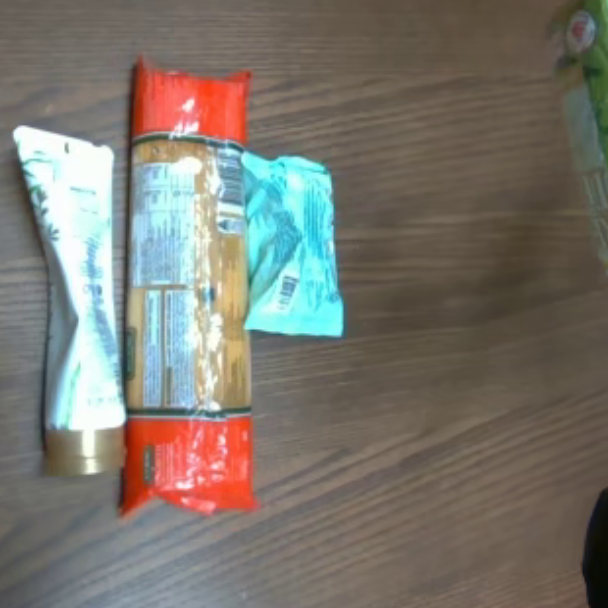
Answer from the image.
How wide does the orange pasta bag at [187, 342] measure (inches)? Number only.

3.1

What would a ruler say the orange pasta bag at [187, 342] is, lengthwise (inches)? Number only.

11.2

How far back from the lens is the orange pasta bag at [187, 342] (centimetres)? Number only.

40.6

